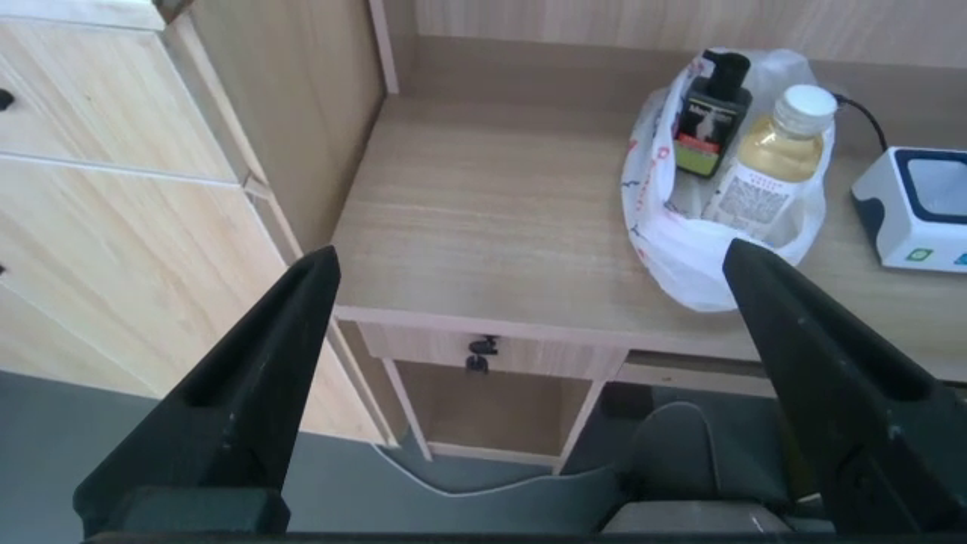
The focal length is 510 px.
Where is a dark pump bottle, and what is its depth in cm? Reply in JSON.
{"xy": [716, 97], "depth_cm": 50.9}
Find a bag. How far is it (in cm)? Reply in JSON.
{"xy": [680, 242], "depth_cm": 43.0}
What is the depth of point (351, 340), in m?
0.70
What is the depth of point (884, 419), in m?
0.08
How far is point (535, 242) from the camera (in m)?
0.53
